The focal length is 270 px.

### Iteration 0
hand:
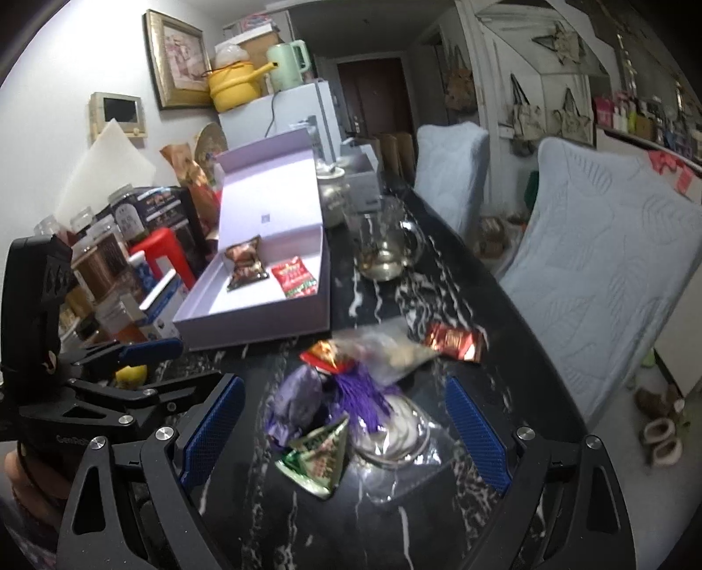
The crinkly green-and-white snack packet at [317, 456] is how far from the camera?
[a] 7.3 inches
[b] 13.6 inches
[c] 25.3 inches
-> a
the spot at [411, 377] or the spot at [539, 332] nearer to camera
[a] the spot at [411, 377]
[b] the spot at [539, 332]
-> a
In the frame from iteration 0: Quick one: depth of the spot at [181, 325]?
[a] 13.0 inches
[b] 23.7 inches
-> a

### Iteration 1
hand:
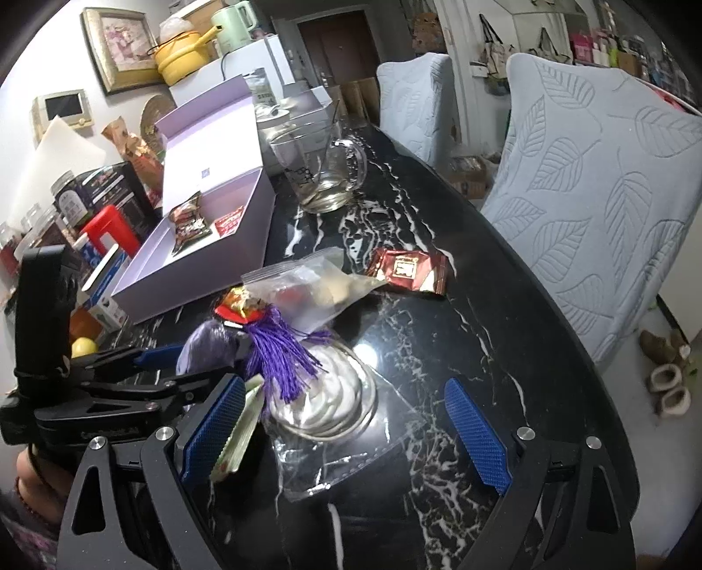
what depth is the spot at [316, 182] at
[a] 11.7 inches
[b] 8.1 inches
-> a
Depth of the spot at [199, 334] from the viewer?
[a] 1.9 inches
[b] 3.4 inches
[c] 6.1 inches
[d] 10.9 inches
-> c
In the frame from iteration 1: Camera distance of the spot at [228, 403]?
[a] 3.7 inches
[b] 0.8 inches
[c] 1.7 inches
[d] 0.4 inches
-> a
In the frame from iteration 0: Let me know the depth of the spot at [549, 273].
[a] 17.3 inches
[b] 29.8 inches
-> a

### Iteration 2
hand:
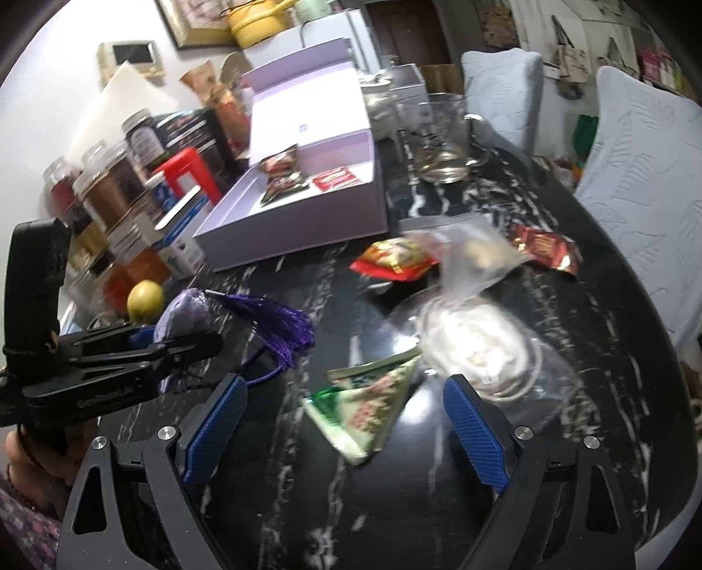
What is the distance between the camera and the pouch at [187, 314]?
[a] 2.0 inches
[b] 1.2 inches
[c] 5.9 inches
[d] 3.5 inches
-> c
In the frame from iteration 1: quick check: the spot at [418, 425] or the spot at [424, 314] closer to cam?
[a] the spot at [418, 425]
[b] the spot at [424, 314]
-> a

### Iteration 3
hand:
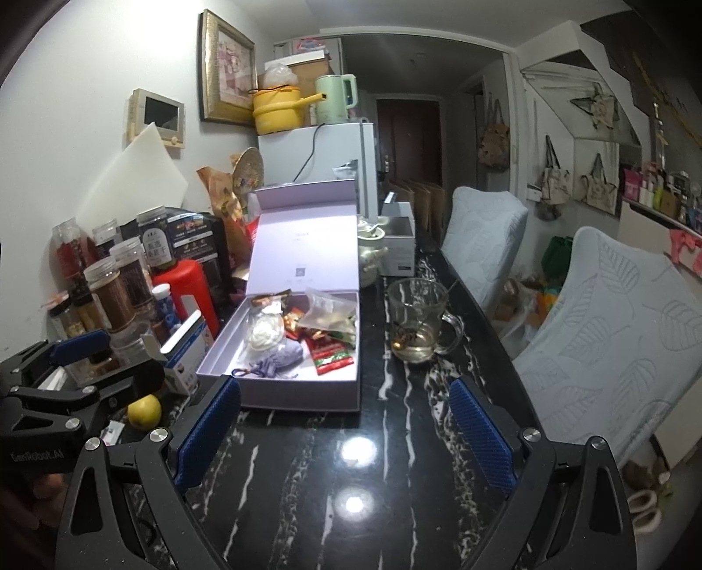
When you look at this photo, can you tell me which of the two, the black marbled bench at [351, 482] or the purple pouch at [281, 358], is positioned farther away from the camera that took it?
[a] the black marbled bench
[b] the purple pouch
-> b
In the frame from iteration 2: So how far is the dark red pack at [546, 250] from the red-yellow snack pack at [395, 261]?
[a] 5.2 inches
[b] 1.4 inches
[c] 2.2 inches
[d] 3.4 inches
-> a
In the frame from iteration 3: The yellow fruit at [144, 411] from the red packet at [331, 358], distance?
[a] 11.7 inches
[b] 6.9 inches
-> a
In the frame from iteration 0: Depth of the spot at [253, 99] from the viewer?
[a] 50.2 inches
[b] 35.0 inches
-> b
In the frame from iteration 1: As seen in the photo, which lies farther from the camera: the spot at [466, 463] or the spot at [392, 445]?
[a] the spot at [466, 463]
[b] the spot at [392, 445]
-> b
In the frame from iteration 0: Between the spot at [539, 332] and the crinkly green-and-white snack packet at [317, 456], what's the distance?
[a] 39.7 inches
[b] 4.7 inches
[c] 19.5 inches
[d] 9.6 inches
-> c
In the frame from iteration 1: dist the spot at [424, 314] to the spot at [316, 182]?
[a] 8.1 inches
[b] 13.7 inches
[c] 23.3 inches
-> a
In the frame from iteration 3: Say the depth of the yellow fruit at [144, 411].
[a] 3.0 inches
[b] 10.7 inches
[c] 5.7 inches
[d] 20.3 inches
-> b
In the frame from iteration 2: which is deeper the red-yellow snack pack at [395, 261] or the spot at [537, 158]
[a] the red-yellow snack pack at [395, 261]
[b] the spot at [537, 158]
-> b
